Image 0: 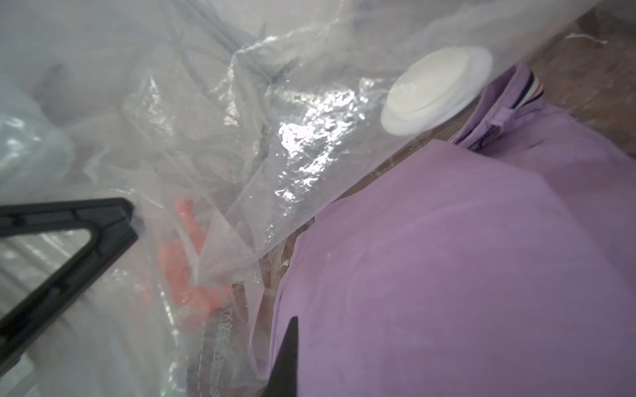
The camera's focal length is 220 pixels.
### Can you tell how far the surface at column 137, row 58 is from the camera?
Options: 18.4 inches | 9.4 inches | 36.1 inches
18.4 inches

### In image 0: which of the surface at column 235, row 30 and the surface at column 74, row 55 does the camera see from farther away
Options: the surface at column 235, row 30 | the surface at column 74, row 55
the surface at column 235, row 30

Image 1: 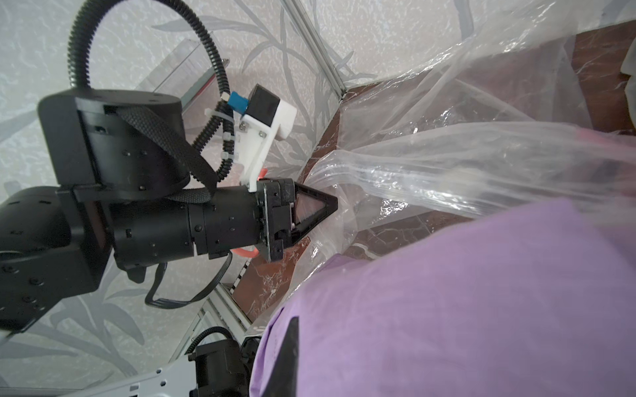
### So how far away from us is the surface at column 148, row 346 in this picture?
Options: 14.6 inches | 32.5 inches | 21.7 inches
21.7 inches

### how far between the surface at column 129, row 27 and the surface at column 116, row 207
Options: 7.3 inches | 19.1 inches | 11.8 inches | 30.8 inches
19.1 inches

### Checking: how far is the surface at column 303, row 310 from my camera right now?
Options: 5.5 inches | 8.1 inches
5.5 inches

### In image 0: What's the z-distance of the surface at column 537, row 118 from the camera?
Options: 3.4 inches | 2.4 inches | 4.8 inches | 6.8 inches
6.8 inches

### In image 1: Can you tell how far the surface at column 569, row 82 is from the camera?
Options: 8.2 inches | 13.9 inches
13.9 inches

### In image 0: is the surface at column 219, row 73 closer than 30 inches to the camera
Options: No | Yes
Yes

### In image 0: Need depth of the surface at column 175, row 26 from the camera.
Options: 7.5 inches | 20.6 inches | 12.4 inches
20.6 inches

